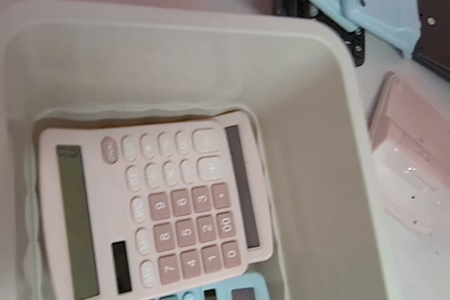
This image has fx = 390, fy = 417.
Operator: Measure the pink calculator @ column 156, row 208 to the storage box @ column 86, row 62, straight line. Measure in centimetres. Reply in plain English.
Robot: roughly 10.7 centimeters
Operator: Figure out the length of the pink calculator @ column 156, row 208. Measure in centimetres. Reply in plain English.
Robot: Looks like 16.9 centimeters.
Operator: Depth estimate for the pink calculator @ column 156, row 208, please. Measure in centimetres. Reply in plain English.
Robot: About 28.0 centimeters.
